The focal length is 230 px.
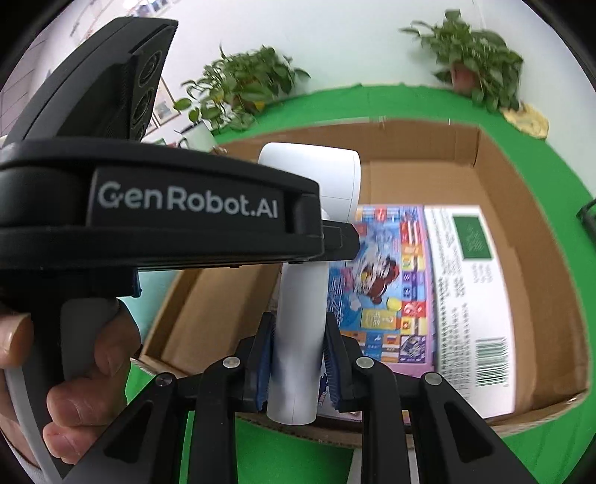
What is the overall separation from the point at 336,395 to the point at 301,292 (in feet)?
0.156

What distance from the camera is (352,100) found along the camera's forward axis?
68.0 cm

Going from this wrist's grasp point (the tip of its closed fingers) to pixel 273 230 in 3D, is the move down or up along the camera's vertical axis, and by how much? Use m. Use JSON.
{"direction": "up", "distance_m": 0.044}

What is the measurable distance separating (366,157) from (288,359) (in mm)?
348

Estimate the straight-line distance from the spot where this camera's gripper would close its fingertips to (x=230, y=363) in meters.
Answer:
0.059

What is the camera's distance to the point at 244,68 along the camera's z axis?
70.7 cm

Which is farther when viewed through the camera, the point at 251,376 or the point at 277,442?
the point at 277,442

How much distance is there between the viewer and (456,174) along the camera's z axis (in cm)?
27.3

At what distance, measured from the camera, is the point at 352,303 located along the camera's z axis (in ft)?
0.576

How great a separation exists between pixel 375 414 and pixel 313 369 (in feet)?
0.160

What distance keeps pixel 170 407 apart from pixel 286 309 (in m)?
0.065

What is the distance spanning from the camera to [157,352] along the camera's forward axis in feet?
0.550

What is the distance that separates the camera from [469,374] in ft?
0.354

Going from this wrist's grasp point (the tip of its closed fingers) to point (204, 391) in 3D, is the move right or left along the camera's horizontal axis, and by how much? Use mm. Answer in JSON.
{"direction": "left", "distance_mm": 31}

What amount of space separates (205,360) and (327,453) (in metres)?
0.129

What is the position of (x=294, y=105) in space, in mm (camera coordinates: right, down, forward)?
(-13, -654, 816)

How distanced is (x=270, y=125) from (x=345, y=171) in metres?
0.724

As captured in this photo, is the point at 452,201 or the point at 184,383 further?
the point at 452,201

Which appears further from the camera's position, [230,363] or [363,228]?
[363,228]

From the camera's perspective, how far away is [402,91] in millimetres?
679

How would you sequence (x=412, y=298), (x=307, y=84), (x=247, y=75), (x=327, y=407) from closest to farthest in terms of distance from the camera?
(x=327, y=407) < (x=412, y=298) < (x=247, y=75) < (x=307, y=84)

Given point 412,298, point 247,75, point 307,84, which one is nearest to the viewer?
point 412,298

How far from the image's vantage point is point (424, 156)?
30.6 cm

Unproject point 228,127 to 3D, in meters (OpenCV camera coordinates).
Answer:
(-0.312, -0.585, 0.868)

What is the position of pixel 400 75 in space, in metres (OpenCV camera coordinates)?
(0.489, -0.867, 0.738)

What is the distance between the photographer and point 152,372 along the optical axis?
143 millimetres

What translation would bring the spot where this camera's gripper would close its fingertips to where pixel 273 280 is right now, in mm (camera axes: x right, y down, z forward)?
(-22, -17, 74)
